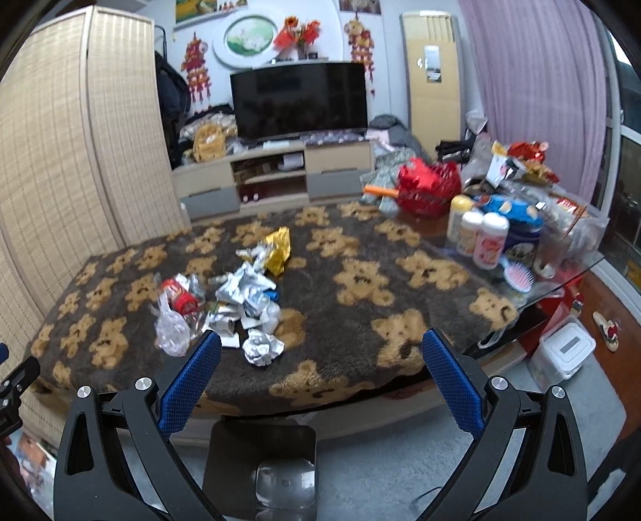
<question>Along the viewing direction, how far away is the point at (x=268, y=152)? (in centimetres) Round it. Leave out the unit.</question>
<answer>155</answer>
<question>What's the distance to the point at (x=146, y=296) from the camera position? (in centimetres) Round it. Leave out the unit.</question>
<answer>43</answer>
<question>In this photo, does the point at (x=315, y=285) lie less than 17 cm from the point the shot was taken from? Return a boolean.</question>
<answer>False</answer>
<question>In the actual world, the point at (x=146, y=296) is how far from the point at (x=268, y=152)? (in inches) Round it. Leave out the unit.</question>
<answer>55</answer>
